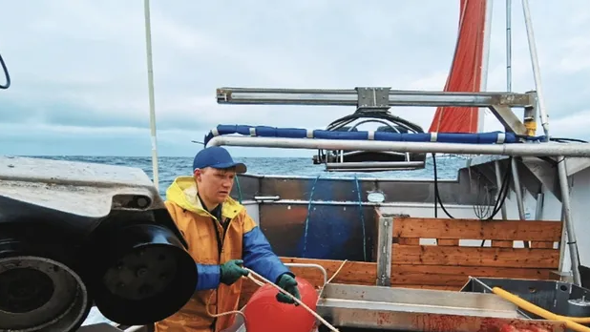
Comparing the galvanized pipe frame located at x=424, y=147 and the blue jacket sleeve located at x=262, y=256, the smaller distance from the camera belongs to the blue jacket sleeve.
